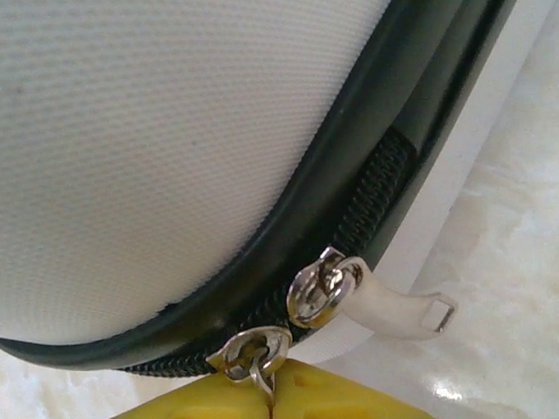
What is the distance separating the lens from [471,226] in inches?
6.85

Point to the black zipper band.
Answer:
(391, 167)

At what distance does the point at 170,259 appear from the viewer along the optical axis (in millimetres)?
71

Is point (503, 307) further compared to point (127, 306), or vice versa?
point (503, 307)

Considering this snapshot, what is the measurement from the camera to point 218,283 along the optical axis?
0.076 m

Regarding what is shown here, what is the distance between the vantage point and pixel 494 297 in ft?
0.531

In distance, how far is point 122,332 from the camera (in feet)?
0.255

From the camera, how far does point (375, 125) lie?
8.3 centimetres

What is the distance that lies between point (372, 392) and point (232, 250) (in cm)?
3.3

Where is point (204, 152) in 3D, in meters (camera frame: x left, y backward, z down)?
(0.011, -0.064, -0.008)

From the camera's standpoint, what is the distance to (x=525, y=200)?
0.170 metres

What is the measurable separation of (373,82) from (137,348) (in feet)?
0.204

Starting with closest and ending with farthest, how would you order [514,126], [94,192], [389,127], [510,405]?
1. [94,192]
2. [389,127]
3. [510,405]
4. [514,126]

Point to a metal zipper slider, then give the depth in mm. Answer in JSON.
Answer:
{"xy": [256, 352], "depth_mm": 80}

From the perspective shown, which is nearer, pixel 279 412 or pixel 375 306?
pixel 279 412

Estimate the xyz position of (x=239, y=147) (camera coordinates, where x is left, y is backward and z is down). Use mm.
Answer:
(6, -68, -9)

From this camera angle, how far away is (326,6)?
6.9cm

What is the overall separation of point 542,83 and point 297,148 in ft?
0.504

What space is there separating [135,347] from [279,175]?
0.127 feet
